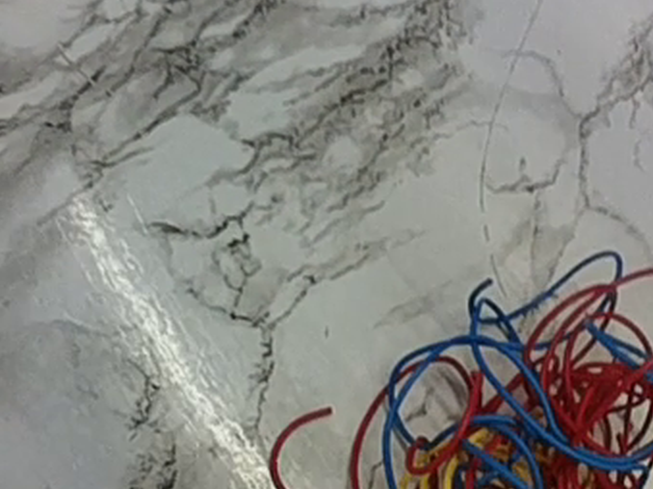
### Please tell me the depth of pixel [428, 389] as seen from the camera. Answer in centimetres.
18.5 cm

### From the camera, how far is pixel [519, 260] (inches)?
8.1 in

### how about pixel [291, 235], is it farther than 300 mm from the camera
No

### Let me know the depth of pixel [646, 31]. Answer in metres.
0.262 m

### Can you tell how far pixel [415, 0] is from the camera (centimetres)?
23.9 cm

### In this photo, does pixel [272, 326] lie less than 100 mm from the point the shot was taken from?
No

